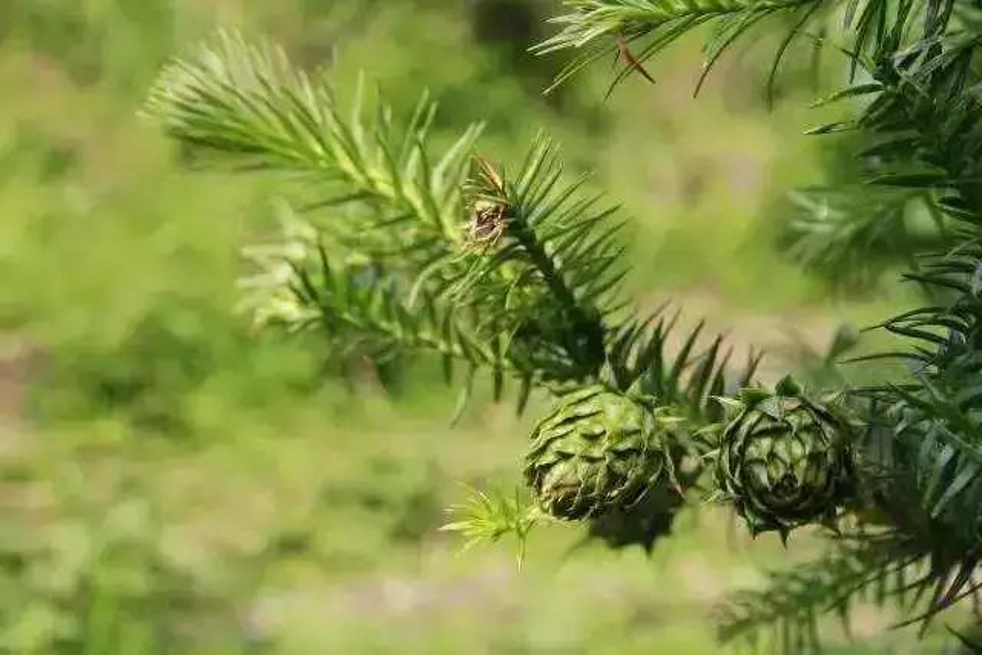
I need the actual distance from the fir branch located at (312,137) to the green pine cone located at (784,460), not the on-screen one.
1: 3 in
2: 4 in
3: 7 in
3
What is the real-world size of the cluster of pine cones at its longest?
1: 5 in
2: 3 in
2
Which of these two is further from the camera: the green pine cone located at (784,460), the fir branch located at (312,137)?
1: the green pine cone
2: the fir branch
2
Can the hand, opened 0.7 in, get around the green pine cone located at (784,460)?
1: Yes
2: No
2
